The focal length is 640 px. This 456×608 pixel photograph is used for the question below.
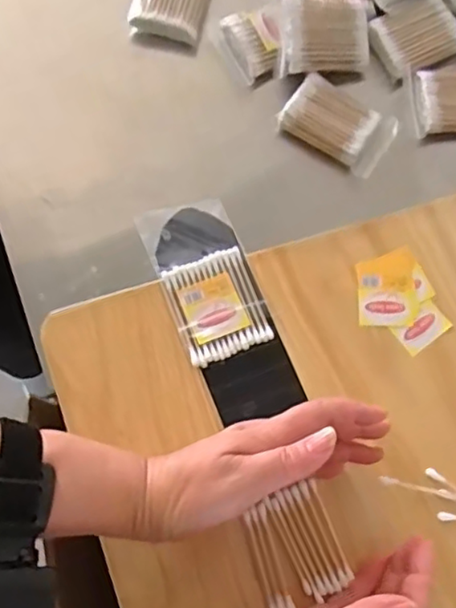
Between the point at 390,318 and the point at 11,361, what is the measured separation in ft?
1.457

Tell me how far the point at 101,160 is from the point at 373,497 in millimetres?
347

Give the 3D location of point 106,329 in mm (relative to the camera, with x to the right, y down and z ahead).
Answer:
(-85, 19, 451)

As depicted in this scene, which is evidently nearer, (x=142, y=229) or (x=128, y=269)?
(x=142, y=229)

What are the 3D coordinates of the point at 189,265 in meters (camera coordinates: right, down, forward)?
(-0.027, -0.027, 0.460)

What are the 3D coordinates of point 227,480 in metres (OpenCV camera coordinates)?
(0.000, 0.093, 0.330)

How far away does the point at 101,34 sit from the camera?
0.602m

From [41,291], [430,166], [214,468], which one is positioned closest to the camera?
[214,468]

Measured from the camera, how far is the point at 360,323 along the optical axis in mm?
456

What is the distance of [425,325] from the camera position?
1.503 ft

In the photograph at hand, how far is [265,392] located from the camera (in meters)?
0.436

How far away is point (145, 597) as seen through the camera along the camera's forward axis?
0.388m

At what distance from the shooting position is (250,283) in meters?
0.458

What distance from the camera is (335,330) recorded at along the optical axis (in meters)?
0.454

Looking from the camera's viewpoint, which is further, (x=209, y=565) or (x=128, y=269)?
(x=128, y=269)

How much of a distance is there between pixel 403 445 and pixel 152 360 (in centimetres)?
18.3

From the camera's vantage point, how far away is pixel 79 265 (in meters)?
0.523

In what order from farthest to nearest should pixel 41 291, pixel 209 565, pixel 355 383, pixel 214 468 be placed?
1. pixel 41 291
2. pixel 355 383
3. pixel 209 565
4. pixel 214 468

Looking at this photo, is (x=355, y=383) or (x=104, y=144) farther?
(x=104, y=144)

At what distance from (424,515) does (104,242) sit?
12.58 inches

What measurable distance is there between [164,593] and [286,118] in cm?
38.7

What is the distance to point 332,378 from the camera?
0.443 metres

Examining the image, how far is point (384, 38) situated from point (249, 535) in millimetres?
433
